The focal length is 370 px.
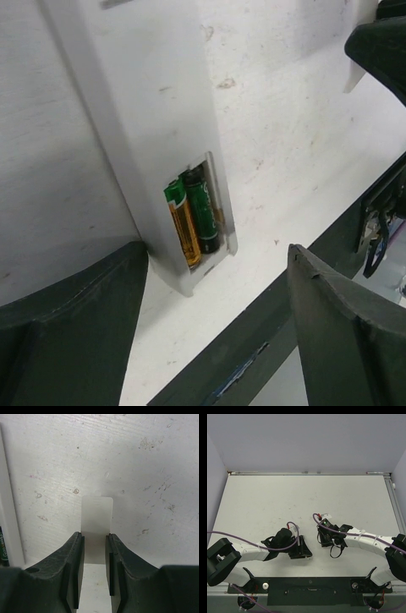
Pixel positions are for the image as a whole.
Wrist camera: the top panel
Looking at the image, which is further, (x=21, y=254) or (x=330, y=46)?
(x=330, y=46)

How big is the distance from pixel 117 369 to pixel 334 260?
0.933 ft

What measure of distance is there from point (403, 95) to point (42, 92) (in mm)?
132

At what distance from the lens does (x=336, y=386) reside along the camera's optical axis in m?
0.077

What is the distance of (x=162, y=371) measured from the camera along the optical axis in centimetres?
20.3

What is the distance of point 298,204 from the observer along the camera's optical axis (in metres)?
0.249

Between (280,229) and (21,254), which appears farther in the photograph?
(280,229)

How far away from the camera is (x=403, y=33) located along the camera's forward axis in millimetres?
130

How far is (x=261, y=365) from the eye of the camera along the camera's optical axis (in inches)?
12.14

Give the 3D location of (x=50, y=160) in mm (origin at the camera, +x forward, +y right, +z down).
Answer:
(114, -46, -13)

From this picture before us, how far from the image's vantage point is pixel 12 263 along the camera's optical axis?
0.383 feet

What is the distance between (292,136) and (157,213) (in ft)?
0.380

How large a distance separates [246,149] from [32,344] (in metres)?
0.137

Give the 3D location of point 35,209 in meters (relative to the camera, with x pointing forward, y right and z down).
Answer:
(0.116, -0.051, 0.002)

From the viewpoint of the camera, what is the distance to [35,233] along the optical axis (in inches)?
4.66

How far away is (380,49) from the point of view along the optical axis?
139 mm

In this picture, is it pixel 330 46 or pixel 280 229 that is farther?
pixel 280 229

